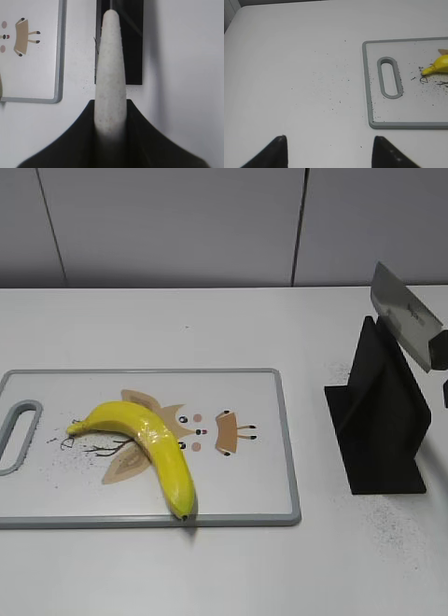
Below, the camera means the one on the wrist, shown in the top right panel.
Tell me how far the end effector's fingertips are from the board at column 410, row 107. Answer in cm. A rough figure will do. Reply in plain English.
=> Approximately 29cm.
